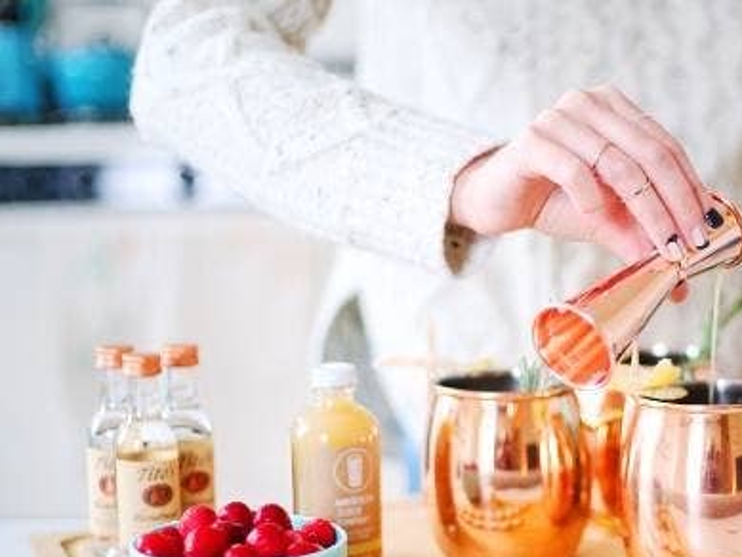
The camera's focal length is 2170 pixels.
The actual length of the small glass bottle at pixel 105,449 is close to 11.6 centimeters.
